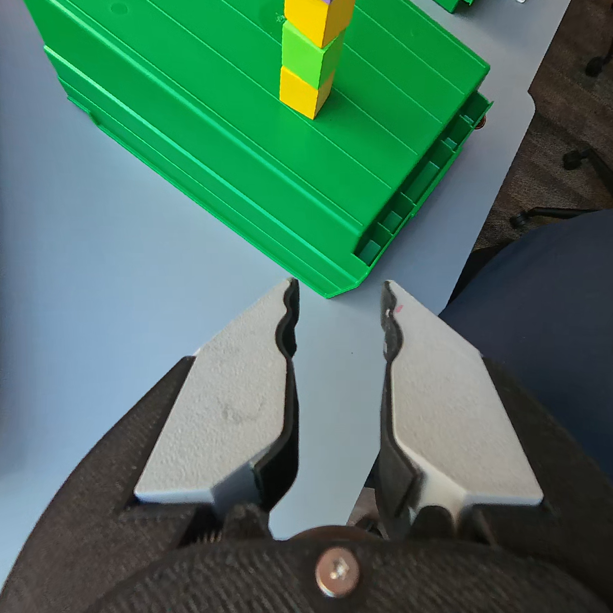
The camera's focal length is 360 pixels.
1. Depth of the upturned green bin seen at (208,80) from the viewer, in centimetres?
Around 24 cm.
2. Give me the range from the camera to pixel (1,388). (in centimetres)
Roughly 28 cm.
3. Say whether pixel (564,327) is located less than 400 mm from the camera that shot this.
Yes
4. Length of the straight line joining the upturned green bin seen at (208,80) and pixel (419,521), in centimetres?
It's about 27 cm.
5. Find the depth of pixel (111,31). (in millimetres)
It's roughly 240 mm from the lens.
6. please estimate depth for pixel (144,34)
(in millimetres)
About 242 mm.
